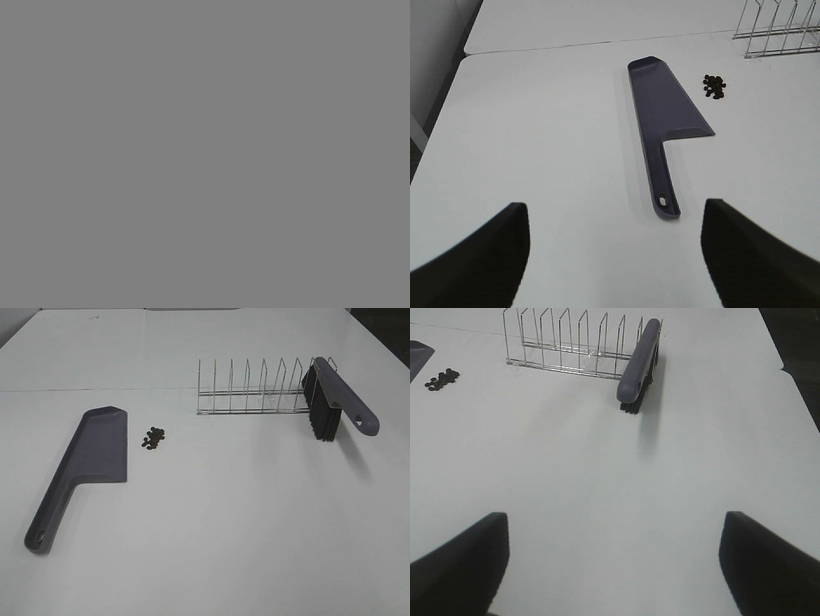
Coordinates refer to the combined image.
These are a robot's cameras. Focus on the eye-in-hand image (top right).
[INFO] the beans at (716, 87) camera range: 55.5 cm.
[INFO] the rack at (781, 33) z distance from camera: 65.7 cm.
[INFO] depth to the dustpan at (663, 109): 52.3 cm.
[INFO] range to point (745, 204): 39.9 cm.
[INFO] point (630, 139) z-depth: 48.4 cm.
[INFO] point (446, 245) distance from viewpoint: 38.4 cm.
